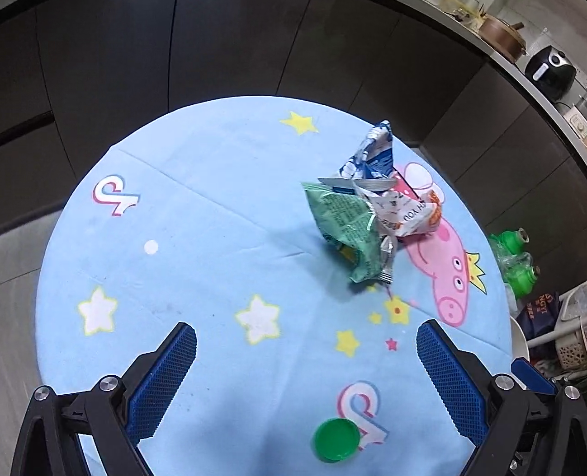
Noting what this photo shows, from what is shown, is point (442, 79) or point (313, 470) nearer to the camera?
point (313, 470)

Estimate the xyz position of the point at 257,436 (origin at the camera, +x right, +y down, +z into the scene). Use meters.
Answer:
(-0.029, 0.147, 0.167)

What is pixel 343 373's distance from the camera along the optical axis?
0.690ft

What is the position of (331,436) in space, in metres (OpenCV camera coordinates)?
(0.027, 0.155, 0.175)

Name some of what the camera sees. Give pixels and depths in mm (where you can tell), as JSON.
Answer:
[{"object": "blue cartoon cloth", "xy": [207, 227], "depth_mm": 245}, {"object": "green bottle cap", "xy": [336, 440], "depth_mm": 174}, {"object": "clear bag", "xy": [517, 259]}]

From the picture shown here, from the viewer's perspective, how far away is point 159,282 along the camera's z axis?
0.680 ft

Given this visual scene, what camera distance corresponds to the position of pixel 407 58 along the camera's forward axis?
830 millimetres

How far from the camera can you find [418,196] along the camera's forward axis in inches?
13.85

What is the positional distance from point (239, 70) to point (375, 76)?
519 mm

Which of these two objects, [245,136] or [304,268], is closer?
[304,268]

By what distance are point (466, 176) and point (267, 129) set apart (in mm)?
1369

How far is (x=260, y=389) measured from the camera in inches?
7.39

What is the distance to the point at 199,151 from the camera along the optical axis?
11.27 inches

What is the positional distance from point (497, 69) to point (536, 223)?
78.6cm

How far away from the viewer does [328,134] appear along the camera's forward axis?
36.1 cm

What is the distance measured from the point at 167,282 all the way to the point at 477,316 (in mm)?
343

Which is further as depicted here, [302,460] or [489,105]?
[489,105]

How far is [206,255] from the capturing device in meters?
0.231
